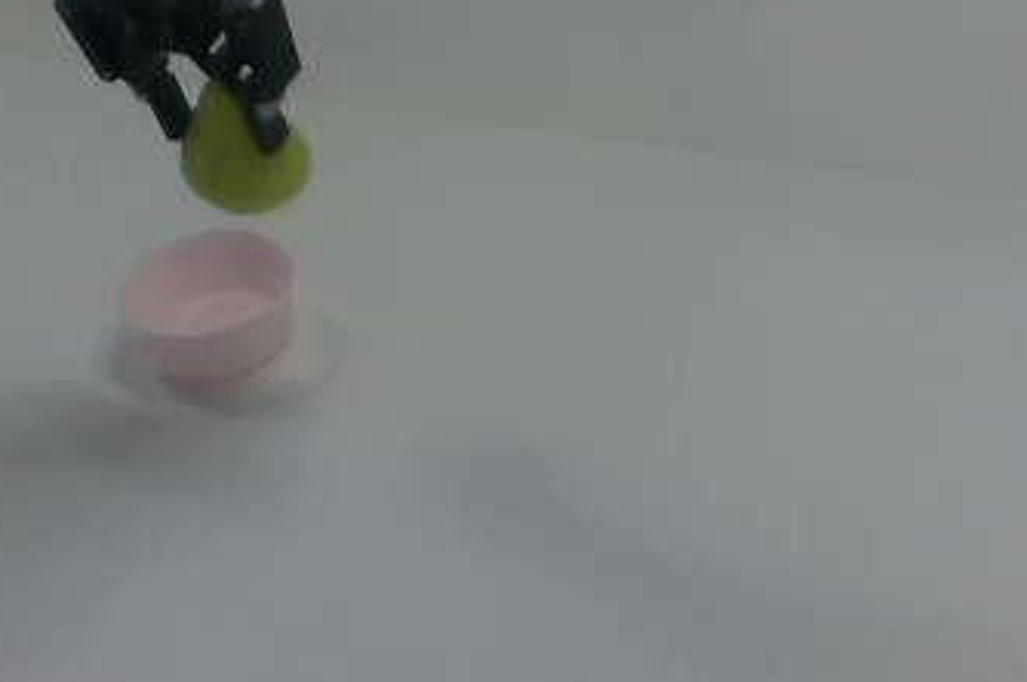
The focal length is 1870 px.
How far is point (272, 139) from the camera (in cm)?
103.9
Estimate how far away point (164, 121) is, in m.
1.071
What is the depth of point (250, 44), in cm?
97.8
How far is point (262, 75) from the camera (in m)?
0.992
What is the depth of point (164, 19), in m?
0.988
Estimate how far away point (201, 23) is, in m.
0.988
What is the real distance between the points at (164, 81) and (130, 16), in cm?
7.1
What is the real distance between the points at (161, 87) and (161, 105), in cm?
1.1
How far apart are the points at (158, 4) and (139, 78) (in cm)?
6.8
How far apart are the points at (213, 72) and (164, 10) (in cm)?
4.2
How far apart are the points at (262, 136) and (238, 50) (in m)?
0.053
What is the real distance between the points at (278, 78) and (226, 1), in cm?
5.2
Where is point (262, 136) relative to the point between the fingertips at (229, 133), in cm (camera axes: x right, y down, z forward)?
2.2, 0.3, -3.4
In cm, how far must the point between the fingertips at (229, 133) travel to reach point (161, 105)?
4.2
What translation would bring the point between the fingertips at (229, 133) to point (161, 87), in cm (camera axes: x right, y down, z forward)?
-3.8, -2.6, -0.5
